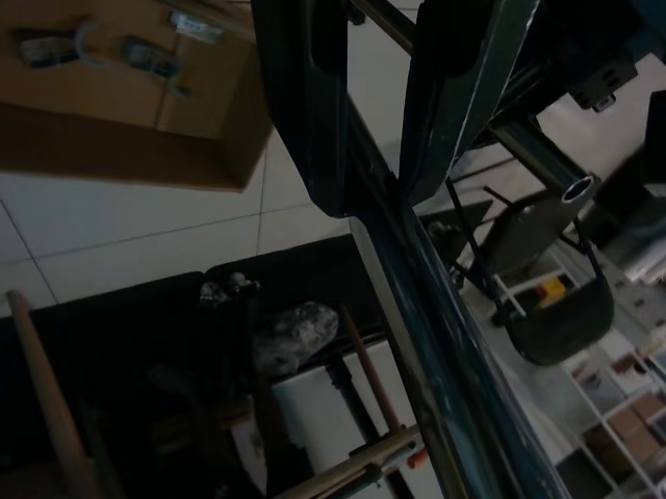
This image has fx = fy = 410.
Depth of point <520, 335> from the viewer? about 1169 mm
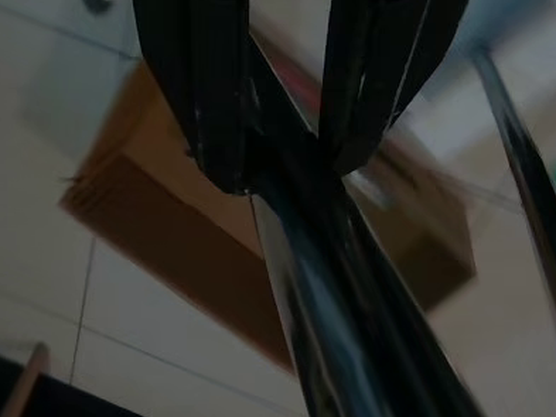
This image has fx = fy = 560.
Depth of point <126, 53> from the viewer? about 717 mm
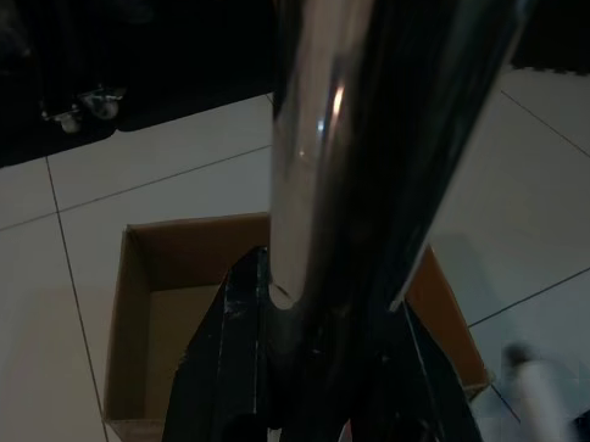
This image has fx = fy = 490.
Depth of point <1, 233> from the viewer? about 837 mm
